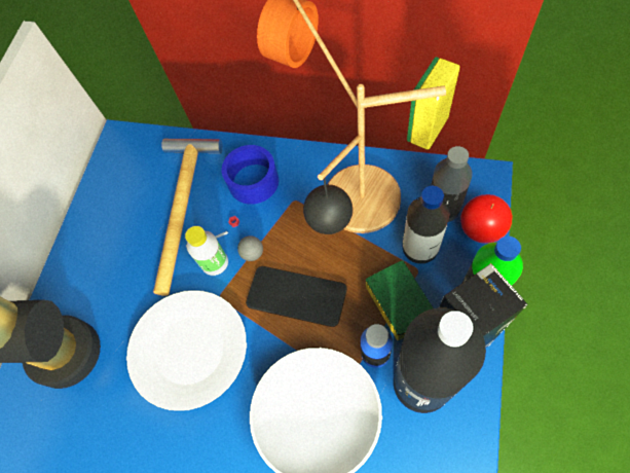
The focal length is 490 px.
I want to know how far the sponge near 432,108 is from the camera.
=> 669 mm
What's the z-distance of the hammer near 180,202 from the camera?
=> 891 mm
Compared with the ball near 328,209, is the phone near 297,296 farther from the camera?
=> yes
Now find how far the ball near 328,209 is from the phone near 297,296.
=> 180 mm
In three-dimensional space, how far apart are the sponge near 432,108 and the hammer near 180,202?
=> 468 mm
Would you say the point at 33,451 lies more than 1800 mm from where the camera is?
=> no
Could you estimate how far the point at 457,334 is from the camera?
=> 454 mm
